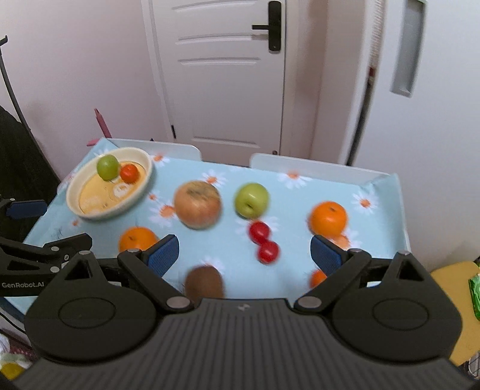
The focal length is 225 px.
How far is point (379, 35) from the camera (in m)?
0.264
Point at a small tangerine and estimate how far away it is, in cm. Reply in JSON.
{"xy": [129, 173], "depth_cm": 39.7}
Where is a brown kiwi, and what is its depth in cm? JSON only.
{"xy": [205, 283], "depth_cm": 24.1}
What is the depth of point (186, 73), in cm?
121.3
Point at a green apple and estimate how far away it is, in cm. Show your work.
Location: (252, 201)
Opposite edges: (247, 219), (256, 182)
Span in pixels = sqrt((256 - 247)^2 + (219 - 182)^2) = 38 px
True span ≈ 5.7 cm
Distance from the camera = focal length * true span / span in pixels = 225 * 5.7 / 38 = 33.8 cm
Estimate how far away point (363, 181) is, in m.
0.384
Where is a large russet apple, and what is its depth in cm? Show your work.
Location: (197, 205)
Opposite edges: (173, 205), (222, 205)
Span in pixels = 222 - 173 = 49 px
True span ≈ 7.1 cm
Distance from the camera = focal length * true span / span in pixels = 225 * 7.1 / 49 = 32.6 cm
